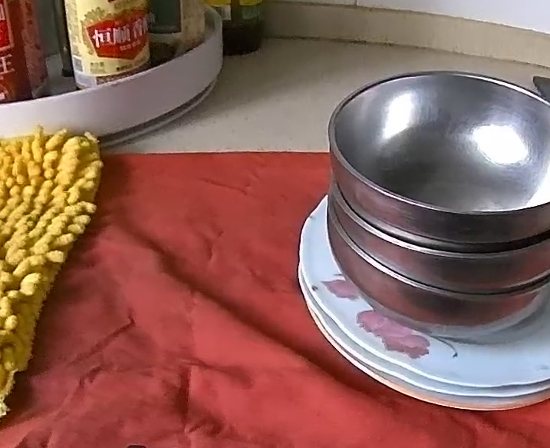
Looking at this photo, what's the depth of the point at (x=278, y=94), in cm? 51.5 cm or so.
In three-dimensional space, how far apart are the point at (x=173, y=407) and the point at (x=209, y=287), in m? Close to 0.080 m.
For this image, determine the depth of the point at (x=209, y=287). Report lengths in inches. 11.6 in from the camera.
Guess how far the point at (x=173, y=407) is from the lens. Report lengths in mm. It's 228 mm away.
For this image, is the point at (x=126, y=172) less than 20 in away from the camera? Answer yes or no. yes
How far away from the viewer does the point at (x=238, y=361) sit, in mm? The camera is 249 mm from the point at (x=238, y=361).
